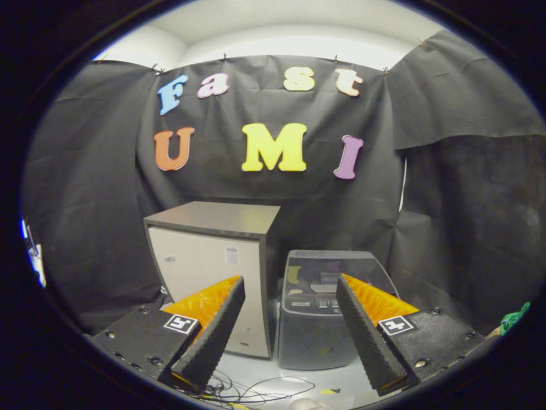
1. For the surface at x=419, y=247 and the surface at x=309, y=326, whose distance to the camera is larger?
surface at x=419, y=247
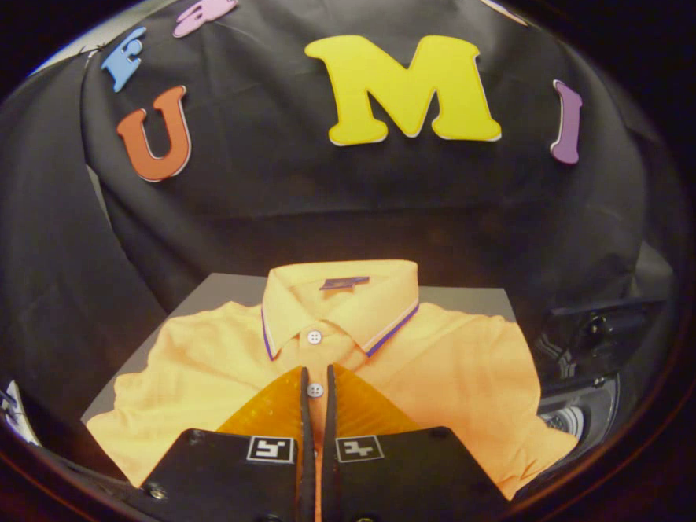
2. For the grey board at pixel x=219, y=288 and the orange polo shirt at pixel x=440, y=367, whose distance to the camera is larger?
grey board
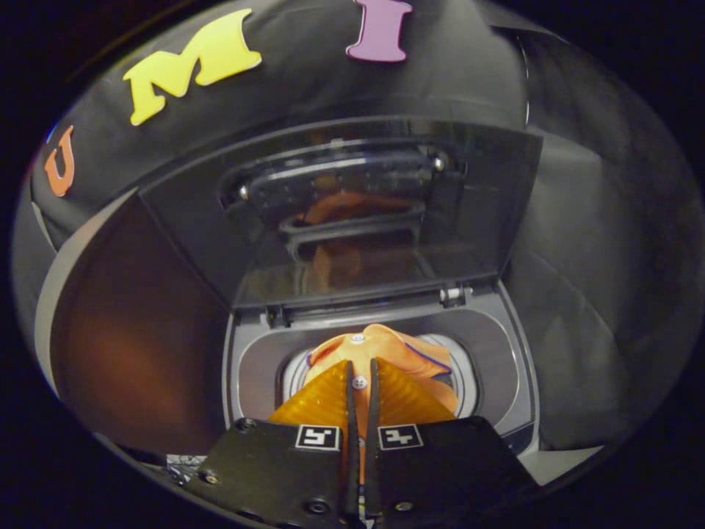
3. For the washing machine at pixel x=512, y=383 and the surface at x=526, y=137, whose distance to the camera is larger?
washing machine at pixel x=512, y=383
